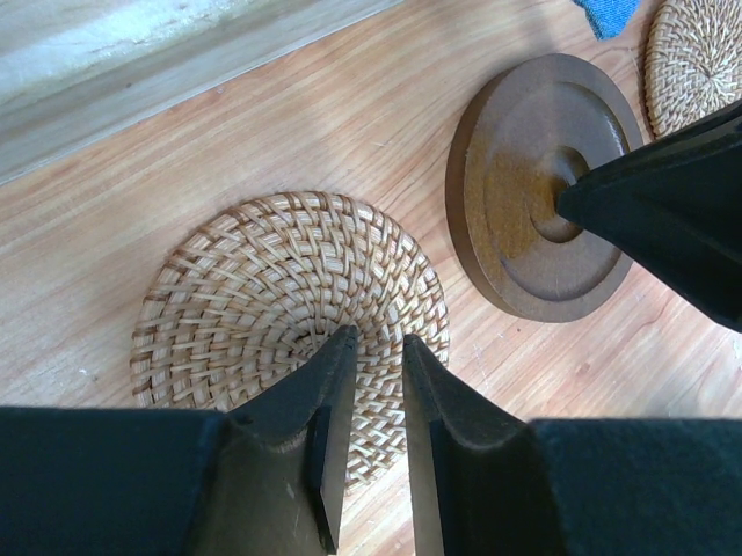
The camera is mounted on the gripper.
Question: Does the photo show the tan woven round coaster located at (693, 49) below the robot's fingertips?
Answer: No.

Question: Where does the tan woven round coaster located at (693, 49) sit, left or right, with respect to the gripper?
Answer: Right for the tan woven round coaster located at (693, 49).

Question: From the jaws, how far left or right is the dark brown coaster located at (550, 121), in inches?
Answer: 2.7 in to the right, more or less.

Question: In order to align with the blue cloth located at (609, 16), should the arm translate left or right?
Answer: Right, judging by the image.

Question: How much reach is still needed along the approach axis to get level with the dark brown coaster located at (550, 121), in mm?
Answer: The dark brown coaster located at (550, 121) is 87 mm ahead.

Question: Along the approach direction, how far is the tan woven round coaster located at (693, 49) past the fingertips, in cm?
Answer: Roughly 15.7 cm.

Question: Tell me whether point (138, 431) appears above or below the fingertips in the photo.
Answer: In the photo, point (138, 431) is below the fingertips.

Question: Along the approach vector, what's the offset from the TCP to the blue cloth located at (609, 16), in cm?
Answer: Approximately 2.5 cm.

